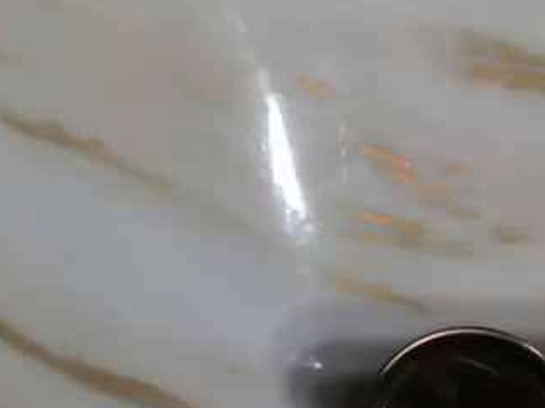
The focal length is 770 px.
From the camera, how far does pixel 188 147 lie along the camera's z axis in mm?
226

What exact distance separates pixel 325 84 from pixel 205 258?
0.201ft

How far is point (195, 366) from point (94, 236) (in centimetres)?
4.8

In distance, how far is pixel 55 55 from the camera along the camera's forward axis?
0.753 feet

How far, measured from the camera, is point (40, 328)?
224 mm

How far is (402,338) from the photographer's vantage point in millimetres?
219

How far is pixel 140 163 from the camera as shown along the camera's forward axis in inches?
8.91

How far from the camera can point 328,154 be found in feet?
0.73

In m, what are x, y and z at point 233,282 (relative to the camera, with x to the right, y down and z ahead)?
(-0.011, 0.023, 0.223)

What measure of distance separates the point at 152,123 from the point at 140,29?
0.03 meters

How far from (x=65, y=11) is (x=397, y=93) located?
9.9 cm

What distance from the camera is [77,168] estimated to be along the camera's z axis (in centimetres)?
22.7

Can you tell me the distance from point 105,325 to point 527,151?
5.18 inches

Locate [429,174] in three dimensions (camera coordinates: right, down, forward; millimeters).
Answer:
(45, -8, 222)

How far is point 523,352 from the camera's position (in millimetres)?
207

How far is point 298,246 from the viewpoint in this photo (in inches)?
8.76

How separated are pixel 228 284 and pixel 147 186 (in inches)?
1.44

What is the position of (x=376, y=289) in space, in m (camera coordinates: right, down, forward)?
(0.030, 0.025, 0.221)
